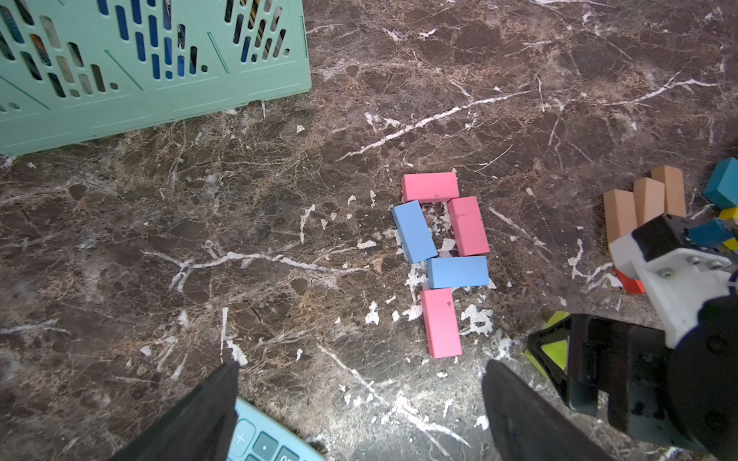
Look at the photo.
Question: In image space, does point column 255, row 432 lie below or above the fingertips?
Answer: Below.

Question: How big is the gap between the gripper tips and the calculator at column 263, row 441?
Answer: 19.4 centimetres.

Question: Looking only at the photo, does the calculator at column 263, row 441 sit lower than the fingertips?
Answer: Yes.

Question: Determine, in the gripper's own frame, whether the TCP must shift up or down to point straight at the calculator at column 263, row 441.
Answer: Down.

